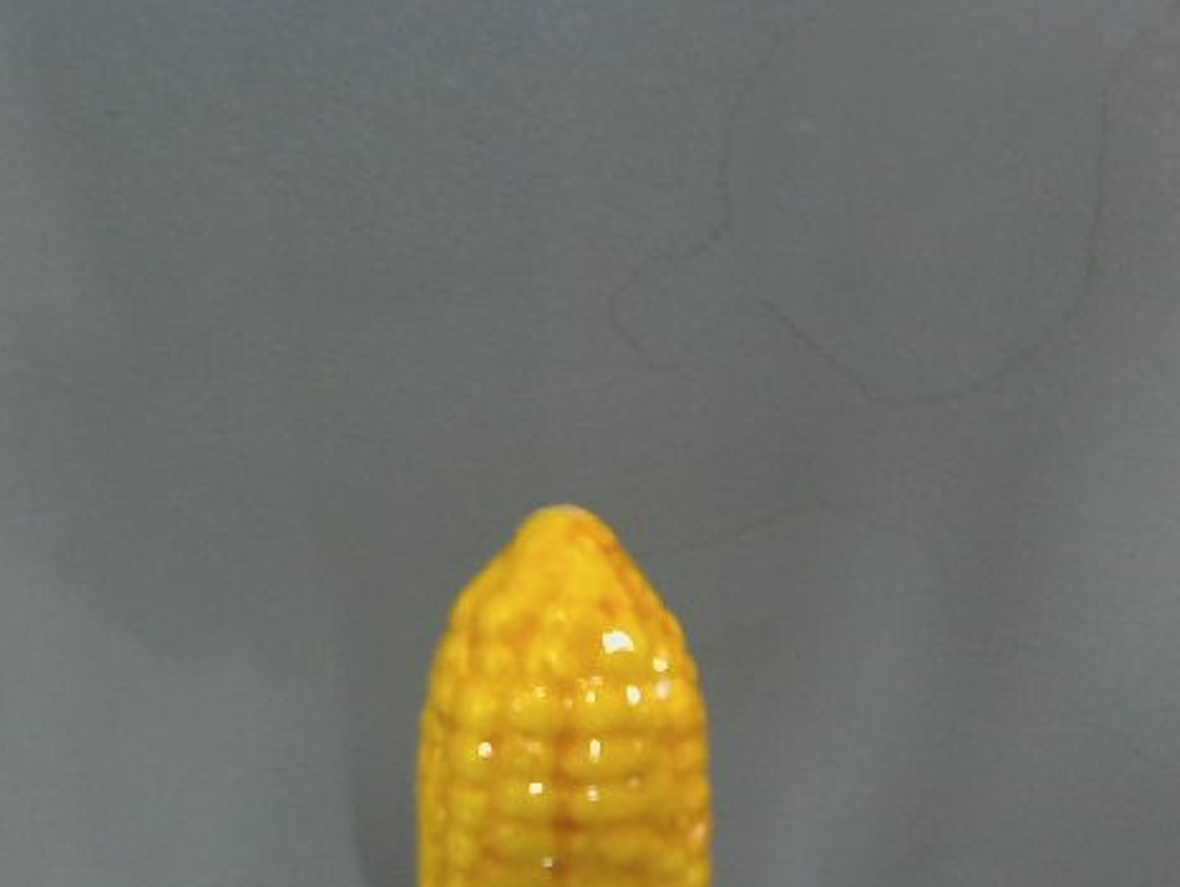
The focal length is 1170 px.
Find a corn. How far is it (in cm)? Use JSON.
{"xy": [560, 753], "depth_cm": 13.5}
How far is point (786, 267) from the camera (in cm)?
19.3
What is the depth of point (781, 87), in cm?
18.9
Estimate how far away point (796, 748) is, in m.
0.205
